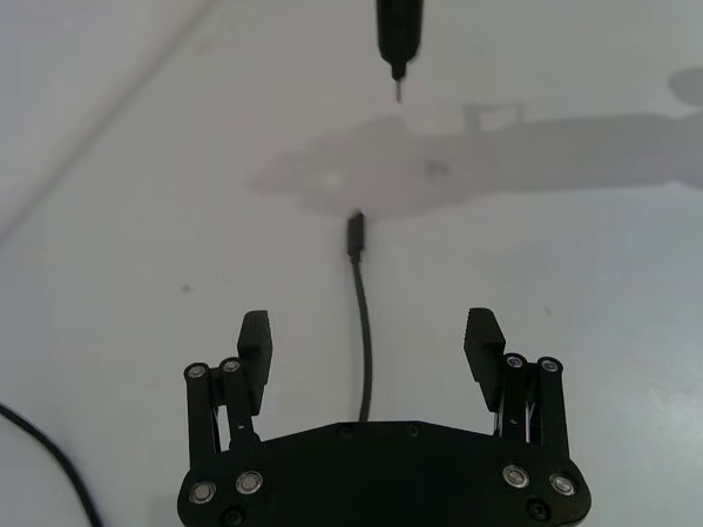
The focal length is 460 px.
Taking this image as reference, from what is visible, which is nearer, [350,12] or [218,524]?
[218,524]

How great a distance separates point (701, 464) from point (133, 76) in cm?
55.7

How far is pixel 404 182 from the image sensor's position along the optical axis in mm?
329

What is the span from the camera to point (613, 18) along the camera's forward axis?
15.06 inches

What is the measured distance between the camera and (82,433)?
0.911 ft

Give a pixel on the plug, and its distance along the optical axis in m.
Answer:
(356, 234), 0.309 m

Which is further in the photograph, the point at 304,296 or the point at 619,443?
the point at 304,296

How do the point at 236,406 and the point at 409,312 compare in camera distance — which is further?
the point at 409,312

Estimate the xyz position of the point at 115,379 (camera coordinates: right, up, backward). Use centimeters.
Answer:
(-15.2, -7.5, -29.4)

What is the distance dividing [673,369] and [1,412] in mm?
398

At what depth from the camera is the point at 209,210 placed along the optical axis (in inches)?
13.89

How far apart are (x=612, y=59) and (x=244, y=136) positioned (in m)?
0.298

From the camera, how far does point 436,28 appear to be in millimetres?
416

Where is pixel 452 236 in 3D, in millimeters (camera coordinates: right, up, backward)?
(65, 17, -300)

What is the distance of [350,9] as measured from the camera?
461mm

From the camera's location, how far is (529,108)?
345mm

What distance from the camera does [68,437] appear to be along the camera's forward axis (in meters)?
0.278

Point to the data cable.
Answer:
(364, 340)

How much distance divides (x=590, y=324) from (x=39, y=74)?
48.8 centimetres
